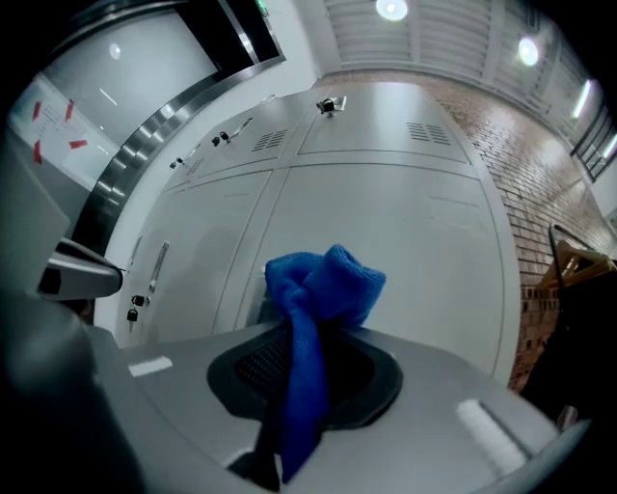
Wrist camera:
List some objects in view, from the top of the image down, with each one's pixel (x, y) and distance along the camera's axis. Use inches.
gray metal cabinet: [272, 125]; 11.4 in
gray metal cabinet: [196, 164]; 14.1 in
gray metal cabinet: [203, 226]; 8.2 in

